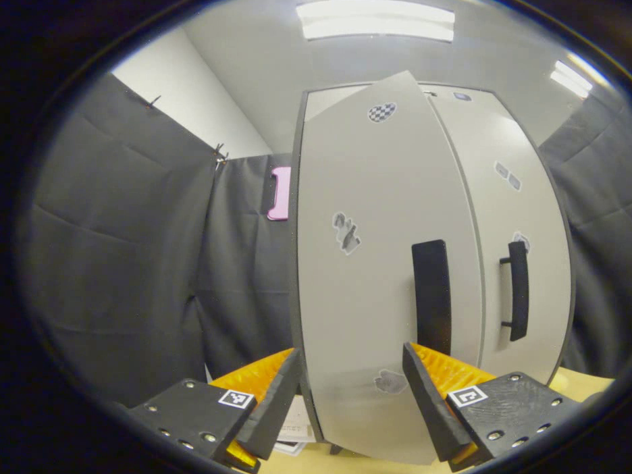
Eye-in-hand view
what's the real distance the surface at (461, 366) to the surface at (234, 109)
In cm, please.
approx 281 cm
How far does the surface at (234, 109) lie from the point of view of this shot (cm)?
Looks like 198 cm.
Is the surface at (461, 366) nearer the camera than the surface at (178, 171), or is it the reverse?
That would be the surface at (461, 366).
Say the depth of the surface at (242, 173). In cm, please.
I'd say 117 cm.
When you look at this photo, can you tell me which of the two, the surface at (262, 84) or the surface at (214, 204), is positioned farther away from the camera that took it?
Probably the surface at (262, 84).
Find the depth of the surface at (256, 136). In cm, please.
Roughly 254 cm.
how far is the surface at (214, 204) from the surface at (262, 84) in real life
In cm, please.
approx 176 cm
